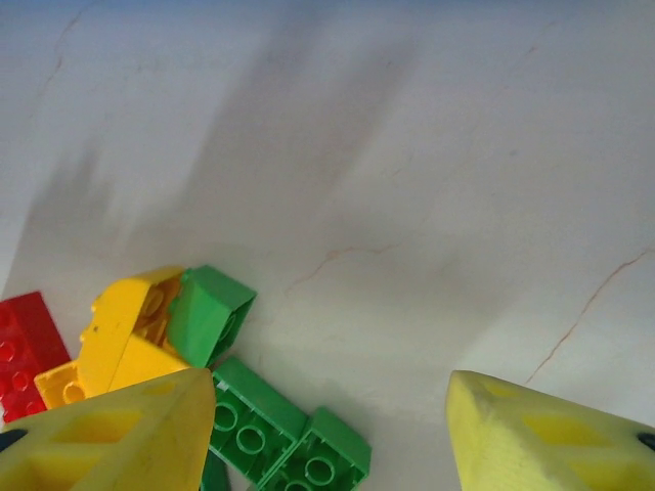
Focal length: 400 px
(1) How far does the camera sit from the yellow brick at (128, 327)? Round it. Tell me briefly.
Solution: Roughly 17 cm.
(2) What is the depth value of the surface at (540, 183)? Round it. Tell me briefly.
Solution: Approximately 17 cm.
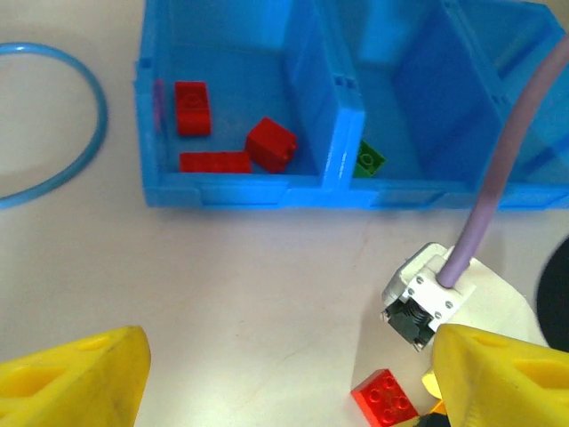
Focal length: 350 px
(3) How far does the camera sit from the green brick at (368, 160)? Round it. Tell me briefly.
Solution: Roughly 36 cm.
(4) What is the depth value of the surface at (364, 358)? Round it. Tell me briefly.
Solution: Approximately 29 cm.
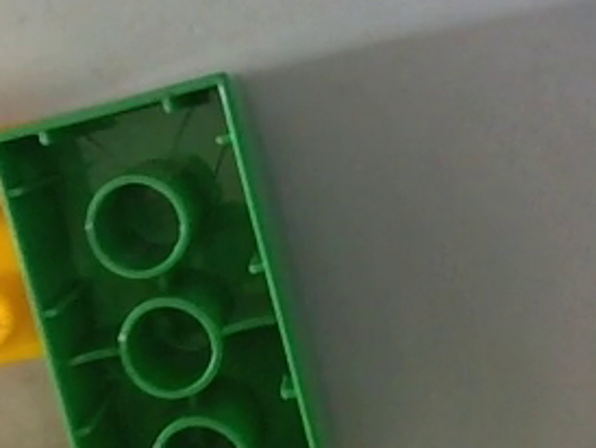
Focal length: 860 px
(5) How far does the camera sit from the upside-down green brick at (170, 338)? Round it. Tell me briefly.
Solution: Roughly 11 cm.
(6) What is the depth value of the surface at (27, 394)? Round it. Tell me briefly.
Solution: Approximately 13 cm.
